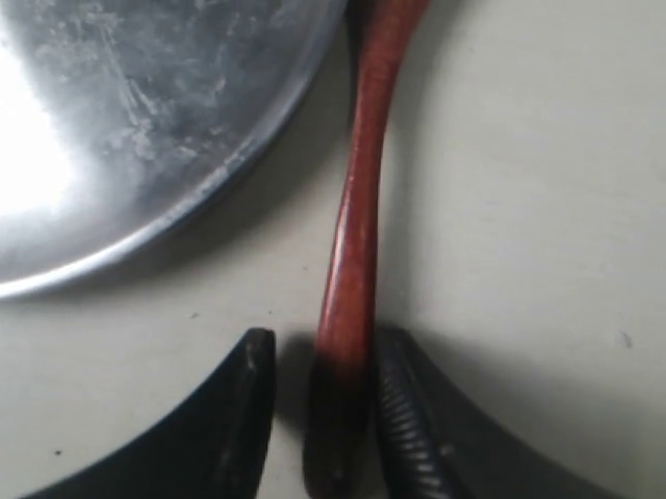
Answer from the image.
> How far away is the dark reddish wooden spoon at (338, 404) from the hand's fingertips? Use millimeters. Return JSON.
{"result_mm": 9}
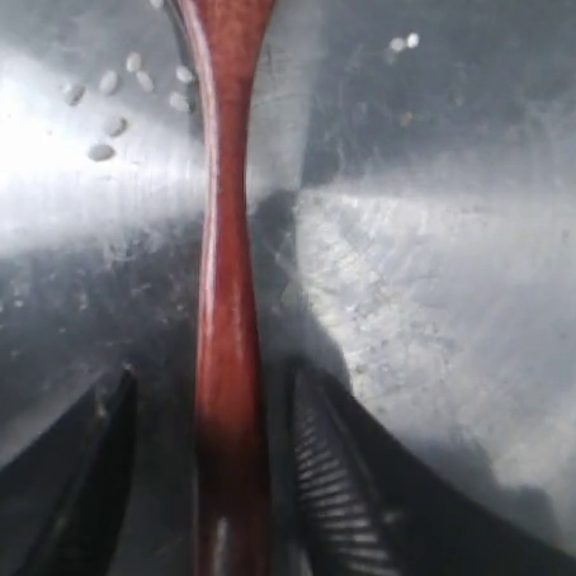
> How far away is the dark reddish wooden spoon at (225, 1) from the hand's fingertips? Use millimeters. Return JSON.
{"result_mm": 78}
